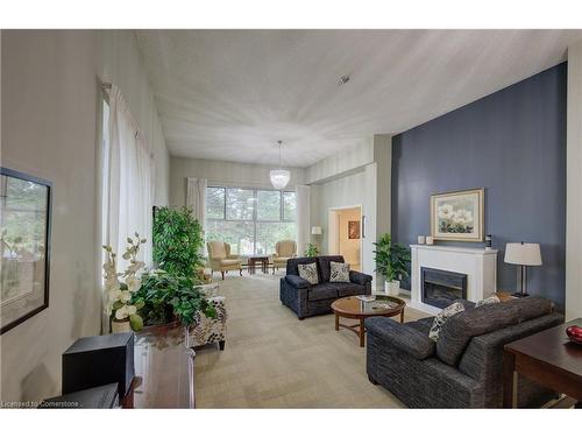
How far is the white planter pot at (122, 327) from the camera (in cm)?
159.0
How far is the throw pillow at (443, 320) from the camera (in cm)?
204.7
